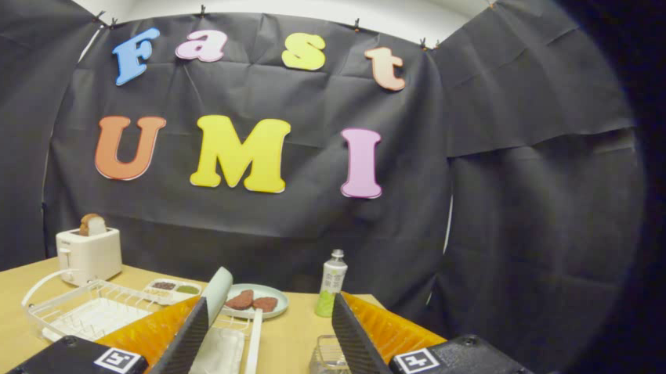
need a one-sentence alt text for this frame A robot gripper's view of a table with a toaster, a plate of food and a bottle in front of a black backdrop with colorful letters.
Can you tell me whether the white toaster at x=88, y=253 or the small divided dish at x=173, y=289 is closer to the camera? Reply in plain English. The white toaster, I think.
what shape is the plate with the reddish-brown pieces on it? Round
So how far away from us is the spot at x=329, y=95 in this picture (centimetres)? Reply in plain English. The camera is 93.9 cm from the spot at x=329, y=95.
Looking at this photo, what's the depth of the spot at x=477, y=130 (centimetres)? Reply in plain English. The spot at x=477, y=130 sits about 86.0 cm away.
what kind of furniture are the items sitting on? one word Table
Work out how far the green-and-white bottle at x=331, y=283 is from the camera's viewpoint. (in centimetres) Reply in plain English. I'd estimate 60.1 cm.
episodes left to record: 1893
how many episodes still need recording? 1893 episodes
